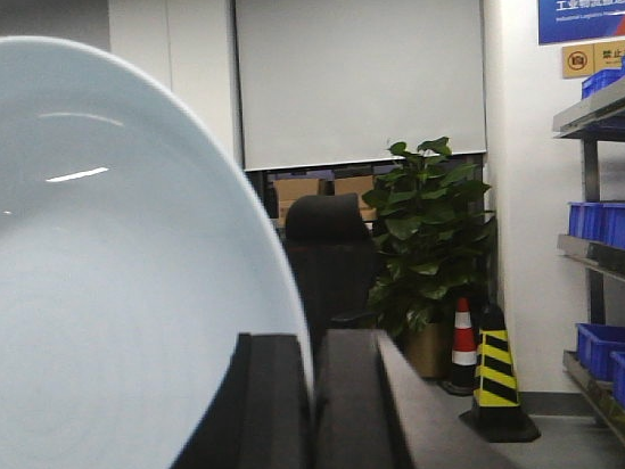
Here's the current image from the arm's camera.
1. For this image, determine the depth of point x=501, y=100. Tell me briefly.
8 feet, roughly.
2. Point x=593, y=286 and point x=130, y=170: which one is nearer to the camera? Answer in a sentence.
The closer one is point x=130, y=170.
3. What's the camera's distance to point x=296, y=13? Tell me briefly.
11 feet, roughly.
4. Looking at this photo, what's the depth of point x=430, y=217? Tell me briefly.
9 feet.
